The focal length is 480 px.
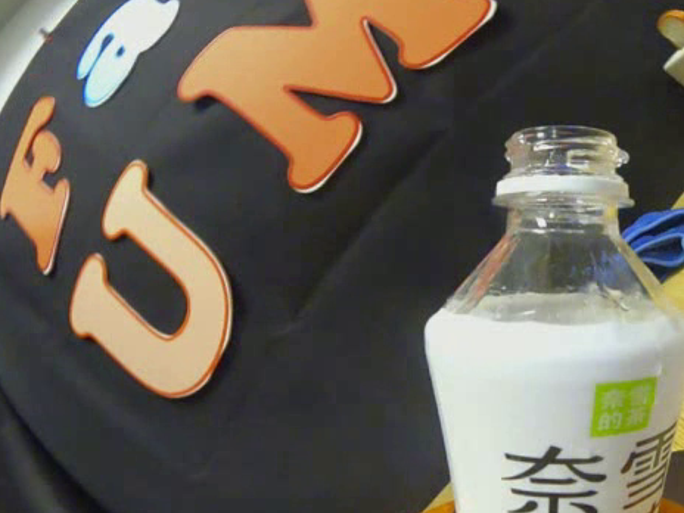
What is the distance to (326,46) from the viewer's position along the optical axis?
0.550 m

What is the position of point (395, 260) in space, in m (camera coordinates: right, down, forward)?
(0.064, 0.005, 0.555)

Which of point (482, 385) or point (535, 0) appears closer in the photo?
point (482, 385)

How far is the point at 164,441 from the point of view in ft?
2.111

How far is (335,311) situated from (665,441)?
0.508m

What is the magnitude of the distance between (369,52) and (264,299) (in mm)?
360

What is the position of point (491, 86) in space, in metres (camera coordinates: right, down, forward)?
(0.163, -0.240, 0.525)

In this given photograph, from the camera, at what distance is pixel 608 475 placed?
66 mm

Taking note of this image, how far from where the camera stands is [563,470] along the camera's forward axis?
6.9cm

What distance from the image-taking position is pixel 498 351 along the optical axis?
74 millimetres

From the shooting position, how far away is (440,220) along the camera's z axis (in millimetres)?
545

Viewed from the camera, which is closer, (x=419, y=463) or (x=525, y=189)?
(x=525, y=189)

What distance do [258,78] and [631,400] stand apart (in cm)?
60.6

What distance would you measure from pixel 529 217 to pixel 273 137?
0.522 m

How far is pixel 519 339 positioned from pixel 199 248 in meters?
0.573

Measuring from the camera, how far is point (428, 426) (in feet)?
1.872

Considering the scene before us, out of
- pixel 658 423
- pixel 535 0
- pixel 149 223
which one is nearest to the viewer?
pixel 658 423

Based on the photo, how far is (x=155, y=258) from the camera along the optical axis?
625 millimetres

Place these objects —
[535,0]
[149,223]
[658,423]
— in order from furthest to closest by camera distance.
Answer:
[149,223] → [535,0] → [658,423]

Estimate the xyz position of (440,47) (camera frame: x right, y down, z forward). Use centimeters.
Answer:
(9.5, -29.5, 53.0)

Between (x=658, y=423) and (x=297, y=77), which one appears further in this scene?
(x=297, y=77)

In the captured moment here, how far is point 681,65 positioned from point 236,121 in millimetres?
538

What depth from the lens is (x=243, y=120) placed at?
577 millimetres
